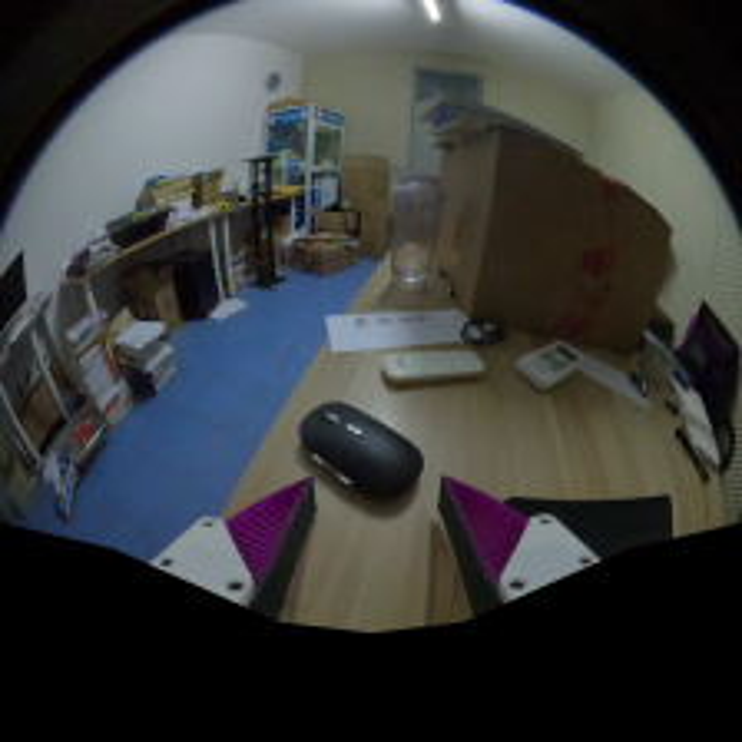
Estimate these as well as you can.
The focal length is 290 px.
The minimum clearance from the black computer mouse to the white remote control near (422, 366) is 7 cm.
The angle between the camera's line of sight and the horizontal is 39°.
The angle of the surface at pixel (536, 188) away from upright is 1°.
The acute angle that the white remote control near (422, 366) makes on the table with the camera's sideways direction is 10°.
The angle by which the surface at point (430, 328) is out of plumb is 90°.
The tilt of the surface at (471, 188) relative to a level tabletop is 89°.
